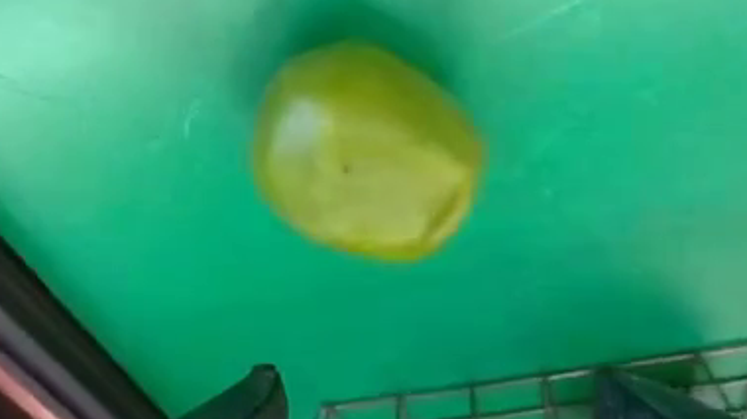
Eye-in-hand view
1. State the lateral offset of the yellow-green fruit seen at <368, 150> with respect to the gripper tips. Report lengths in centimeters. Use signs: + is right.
-1.3
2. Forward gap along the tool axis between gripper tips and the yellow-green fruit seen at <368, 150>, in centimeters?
3.0
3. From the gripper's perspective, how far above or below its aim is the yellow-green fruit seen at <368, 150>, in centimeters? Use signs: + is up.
3.7
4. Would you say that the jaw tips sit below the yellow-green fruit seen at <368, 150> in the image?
yes
